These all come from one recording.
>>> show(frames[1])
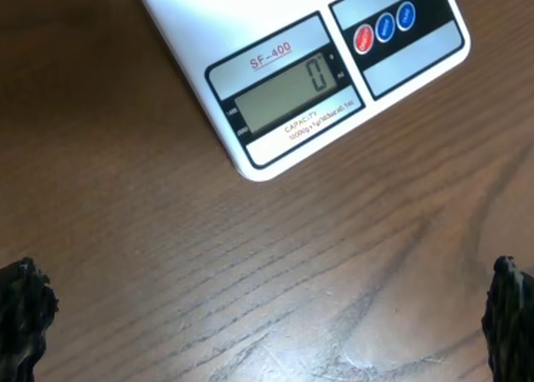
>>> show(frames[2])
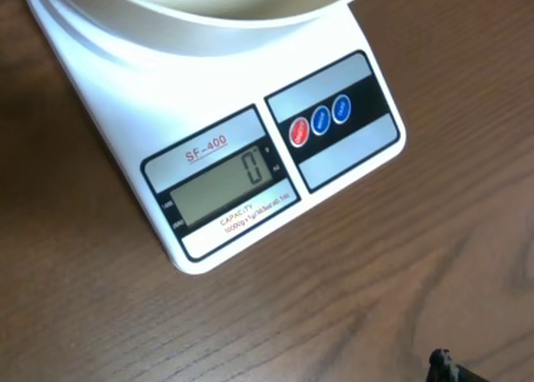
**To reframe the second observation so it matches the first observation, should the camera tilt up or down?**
Down

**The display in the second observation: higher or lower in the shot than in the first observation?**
Lower

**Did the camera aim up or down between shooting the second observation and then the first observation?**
Down

